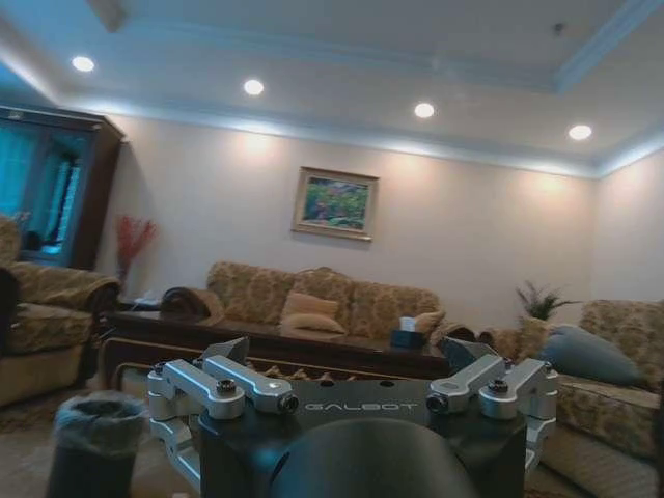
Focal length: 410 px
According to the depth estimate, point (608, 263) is 395 centimetres from the camera.
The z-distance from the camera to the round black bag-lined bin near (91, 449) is 113 centimetres.
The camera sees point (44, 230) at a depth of 366 centimetres.
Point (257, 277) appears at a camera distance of 371 centimetres.
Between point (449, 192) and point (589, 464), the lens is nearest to point (589, 464).
